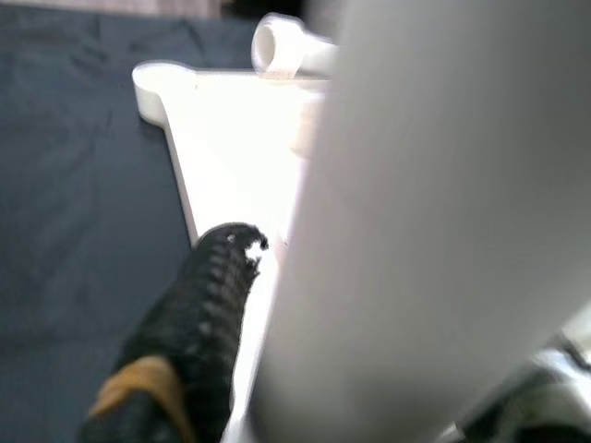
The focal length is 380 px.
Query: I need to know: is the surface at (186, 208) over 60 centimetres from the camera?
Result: no
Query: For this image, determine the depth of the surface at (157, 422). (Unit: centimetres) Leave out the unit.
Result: 7
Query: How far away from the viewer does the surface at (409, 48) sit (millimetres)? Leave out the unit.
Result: 55
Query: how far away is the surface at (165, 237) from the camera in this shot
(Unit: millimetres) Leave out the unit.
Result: 246
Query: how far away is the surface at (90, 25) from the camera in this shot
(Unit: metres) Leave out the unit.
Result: 0.49
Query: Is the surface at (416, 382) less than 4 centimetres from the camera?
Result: no
